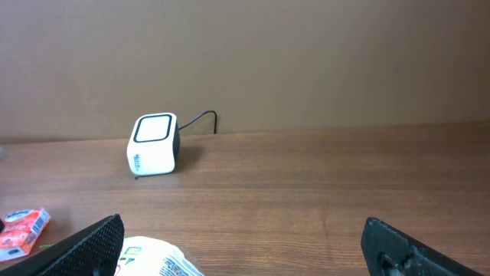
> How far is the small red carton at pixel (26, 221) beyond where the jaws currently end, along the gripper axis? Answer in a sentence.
The forward distance from the fingertips along the gripper's axis to the small red carton is 7.8in.
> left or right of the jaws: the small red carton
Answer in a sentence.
With respect to the fingers, the small red carton is located on the left.
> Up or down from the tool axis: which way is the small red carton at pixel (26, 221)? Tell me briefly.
You'd move down.
